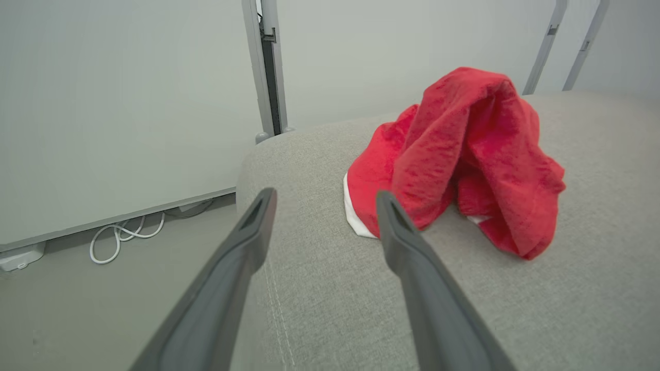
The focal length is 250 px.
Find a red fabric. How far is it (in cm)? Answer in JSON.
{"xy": [457, 146], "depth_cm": 18.5}
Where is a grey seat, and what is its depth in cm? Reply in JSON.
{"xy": [567, 304], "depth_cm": 17.8}
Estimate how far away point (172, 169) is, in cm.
68.2
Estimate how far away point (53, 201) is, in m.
0.599
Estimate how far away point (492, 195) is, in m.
0.216
